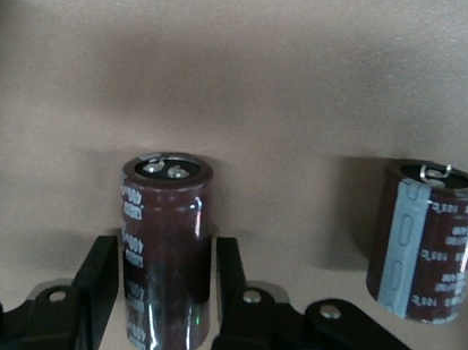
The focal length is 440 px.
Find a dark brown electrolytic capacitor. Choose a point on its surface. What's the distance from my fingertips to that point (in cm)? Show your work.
Where the fingertips would meet: pixel (165, 277), depth ≈ 16.4 cm
Dark brown electrolytic capacitor: pixel (168, 253), depth ≈ 13.3 cm
Ahead = object depth - fingertip depth = 13.3 - 16.4 = -3.1 cm
Right of the fingertips ≈ 0.3 cm
Down from the fingertips ≈ -1.9 cm
Straight-line distance = sqrt(ahead^2 + right^2 + down^2) = sqrt((-3.1)^2 + 0.3^2 + (-1.9)^2) = 3.6 cm
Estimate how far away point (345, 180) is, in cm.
15.9
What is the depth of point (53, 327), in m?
0.099
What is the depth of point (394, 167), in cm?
15.1
